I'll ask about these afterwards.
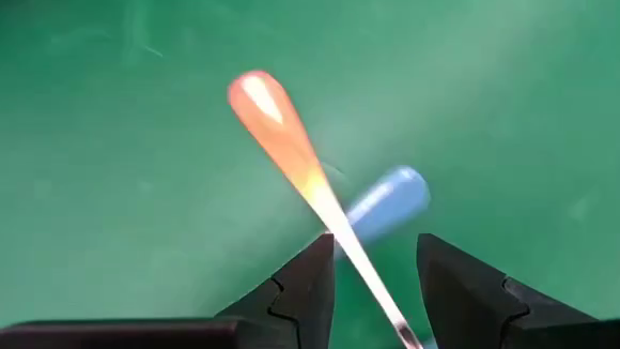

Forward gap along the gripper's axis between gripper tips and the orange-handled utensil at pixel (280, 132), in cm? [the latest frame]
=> The remaining forward travel before the fingers are even with the orange-handled utensil at pixel (280, 132) is 4.2 cm.
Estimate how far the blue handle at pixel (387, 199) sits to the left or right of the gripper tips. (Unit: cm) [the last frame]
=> The TCP must translate sideways to align with the blue handle at pixel (387, 199), by 0.7 cm right.
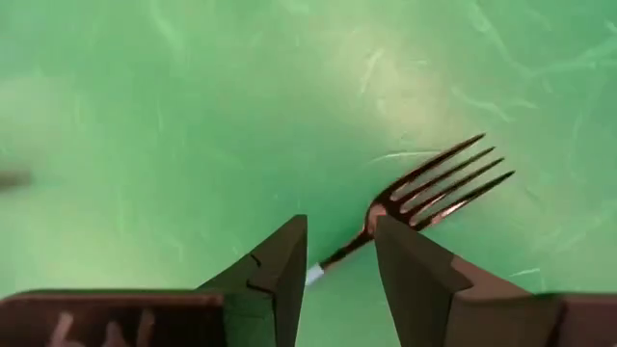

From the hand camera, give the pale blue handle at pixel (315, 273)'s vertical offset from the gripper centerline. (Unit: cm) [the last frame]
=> In the eye-in-hand camera, the up/down gap between the gripper's aim and the pale blue handle at pixel (315, 273) is 3.4 cm down.
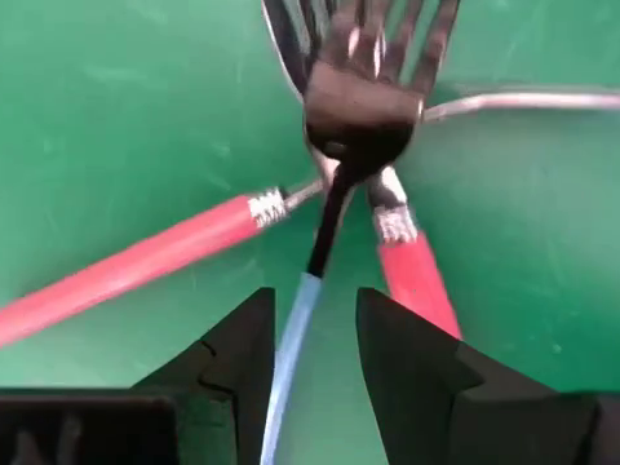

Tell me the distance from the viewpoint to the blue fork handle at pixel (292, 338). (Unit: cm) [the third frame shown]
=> The distance between the camera and the blue fork handle at pixel (292, 338) comes out to 12.8 cm.
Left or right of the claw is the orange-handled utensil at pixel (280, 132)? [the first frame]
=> In the photo, the orange-handled utensil at pixel (280, 132) is found to the left of the gripper.
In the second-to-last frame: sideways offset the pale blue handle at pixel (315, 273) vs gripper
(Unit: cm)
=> The arm's lateral step to align the jaws with the pale blue handle at pixel (315, 273) is 1.0 cm left.
